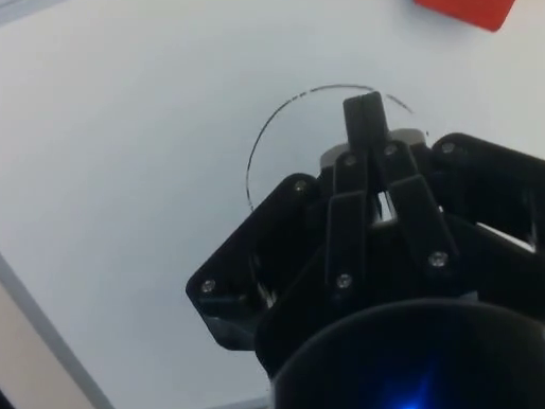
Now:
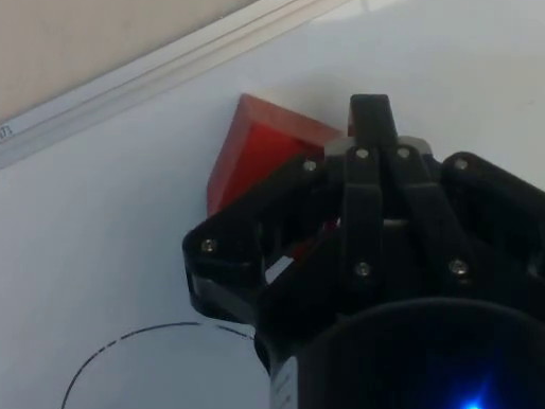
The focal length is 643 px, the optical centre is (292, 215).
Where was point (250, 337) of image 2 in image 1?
[410, 110]
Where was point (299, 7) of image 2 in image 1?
out of view
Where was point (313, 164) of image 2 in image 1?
moved
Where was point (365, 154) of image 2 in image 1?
moved
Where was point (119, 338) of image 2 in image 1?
[308, 92]
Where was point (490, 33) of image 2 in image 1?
out of view
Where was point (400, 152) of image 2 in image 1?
moved
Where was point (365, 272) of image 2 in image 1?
moved
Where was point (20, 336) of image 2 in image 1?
[236, 77]
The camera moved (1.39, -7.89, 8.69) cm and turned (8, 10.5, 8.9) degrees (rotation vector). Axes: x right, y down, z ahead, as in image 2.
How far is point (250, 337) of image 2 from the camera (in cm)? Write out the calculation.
In image 1: (410, 110)
Lens distortion: small
With the camera's turn undone = (410, 110) rotated by (-8, -10.5, -8.9) degrees = (280, 194)
Parallax in y = 194 - 337 = -143 px
Pixels from centre = 194 - 215 = -21 px
Depth = (focal length · move down - pixels from centre · move ahead) / parallax = (643 · (-7.89) - (-21) · 8.69) / (-143) = (-5073.27 - (-182.49)) / (-143) = -4890.78 / (-143) = 34.2 cm
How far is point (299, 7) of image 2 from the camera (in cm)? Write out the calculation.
In image 1: out of view, so can't triangulate
Depth ≈ 27.2 cm
